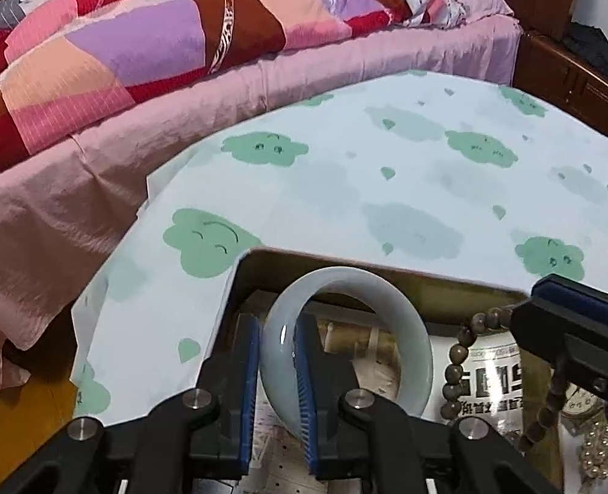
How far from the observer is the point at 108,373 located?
16.2 cm

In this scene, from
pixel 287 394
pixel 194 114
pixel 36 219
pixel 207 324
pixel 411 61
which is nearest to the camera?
pixel 287 394

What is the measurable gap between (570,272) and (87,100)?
0.688 metres

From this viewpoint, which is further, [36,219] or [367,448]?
[36,219]

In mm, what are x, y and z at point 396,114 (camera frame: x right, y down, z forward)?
(86, -119, 318)

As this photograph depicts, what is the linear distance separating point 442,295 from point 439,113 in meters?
0.219

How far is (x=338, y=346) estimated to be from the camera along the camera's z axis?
0.603 ft

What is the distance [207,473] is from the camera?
68 millimetres

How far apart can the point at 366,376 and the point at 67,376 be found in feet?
2.771

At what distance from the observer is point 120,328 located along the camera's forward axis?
0.178 metres

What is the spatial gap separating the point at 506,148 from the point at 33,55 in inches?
30.23

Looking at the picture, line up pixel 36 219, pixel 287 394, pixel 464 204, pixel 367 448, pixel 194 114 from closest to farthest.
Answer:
pixel 367 448, pixel 287 394, pixel 464 204, pixel 36 219, pixel 194 114

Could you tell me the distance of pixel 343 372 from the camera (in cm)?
9.4

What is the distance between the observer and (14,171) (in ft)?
1.548

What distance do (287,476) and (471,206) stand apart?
216mm

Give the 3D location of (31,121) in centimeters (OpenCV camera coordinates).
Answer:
(-44.9, -20.5, 47.4)

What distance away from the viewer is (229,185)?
249 millimetres

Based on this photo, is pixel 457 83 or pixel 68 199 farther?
pixel 68 199

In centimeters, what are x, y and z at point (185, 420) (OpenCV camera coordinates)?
(-2.5, 3.8, 7.2)

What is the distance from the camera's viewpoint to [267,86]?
2.245 ft

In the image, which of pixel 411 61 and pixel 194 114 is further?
pixel 411 61

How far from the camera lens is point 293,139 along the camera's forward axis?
286 mm

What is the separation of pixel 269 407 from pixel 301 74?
2.309ft
